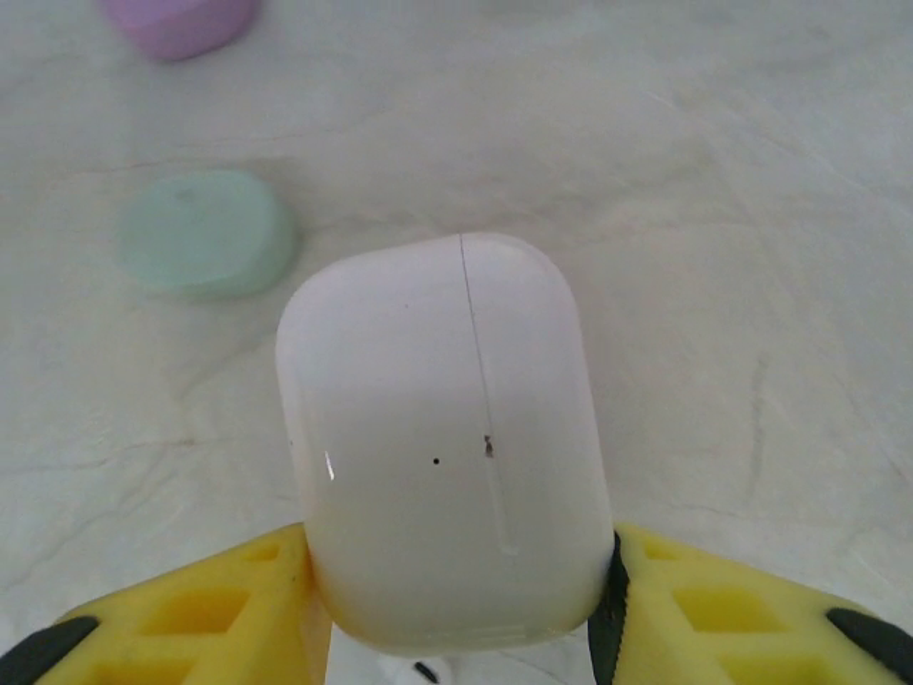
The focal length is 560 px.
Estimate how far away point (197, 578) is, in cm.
7.2
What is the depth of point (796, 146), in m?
0.18
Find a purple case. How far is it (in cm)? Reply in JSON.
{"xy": [173, 29], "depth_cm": 21.2}
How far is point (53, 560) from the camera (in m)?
0.20
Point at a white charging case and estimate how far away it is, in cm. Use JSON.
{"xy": [435, 384], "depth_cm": 7.4}
